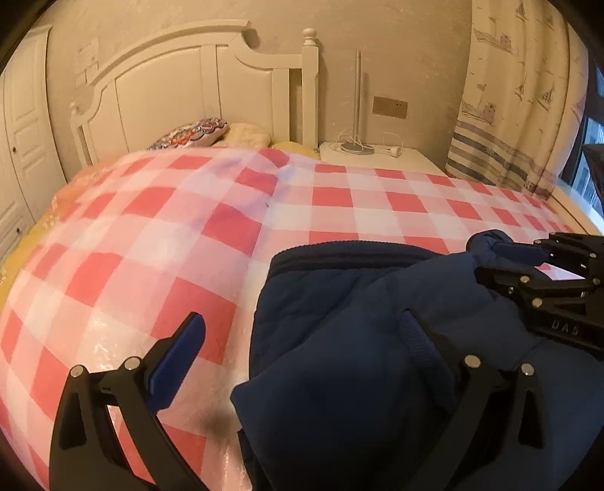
**Question:** Point to the white headboard.
**Answer:** (x=188, y=87)

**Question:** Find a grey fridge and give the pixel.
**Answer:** Can't see any grey fridge.

**Question:** Estimate depth: the white nightstand.
**Answer:** 34.3 inches.

**Question:** how far behind the surface at (x=117, y=337), depth-wise, is the surface at (x=233, y=278)?
**Answer:** 3.3 inches.

